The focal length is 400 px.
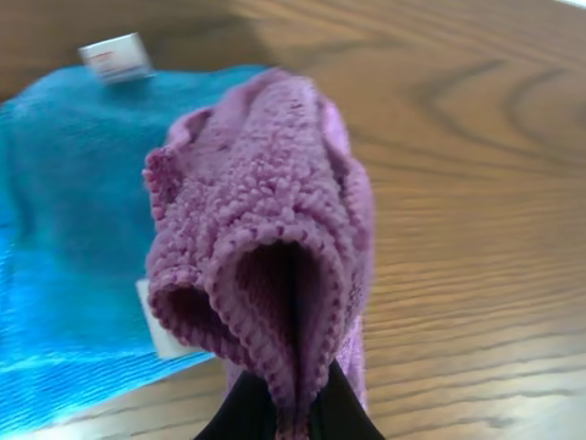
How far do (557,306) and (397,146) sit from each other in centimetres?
21.1

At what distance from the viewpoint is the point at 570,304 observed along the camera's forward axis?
348 mm

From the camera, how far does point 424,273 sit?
275 millimetres

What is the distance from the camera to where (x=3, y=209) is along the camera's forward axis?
15.2 cm

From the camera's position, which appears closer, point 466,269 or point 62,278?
point 62,278

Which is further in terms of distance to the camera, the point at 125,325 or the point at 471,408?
the point at 471,408

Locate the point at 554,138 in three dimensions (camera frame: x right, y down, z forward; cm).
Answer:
(23.2, -7.2, 35.0)

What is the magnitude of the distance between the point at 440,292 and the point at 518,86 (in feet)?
0.63

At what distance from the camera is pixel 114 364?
0.17 metres

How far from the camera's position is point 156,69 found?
8.05 inches

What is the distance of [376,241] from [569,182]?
8.80 inches

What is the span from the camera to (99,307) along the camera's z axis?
0.537ft

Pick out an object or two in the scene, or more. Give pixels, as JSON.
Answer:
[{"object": "fluffy purple terry cloth", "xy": [261, 245]}]

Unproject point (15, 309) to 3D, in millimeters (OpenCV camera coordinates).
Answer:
(-108, 35, 152)

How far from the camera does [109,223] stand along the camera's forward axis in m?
0.17

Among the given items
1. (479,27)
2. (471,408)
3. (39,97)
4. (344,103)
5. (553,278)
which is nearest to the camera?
(39,97)

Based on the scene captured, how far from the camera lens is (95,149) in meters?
0.16
